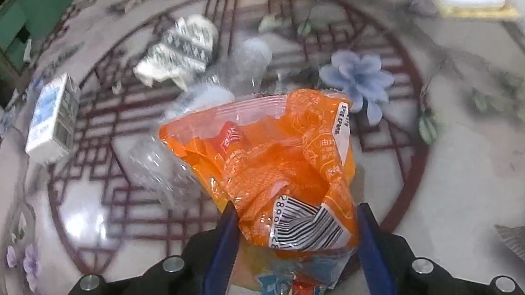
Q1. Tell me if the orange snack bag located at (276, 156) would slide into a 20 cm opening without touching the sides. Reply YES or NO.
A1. YES

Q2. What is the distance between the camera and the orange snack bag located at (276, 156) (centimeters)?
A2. about 12.3 cm

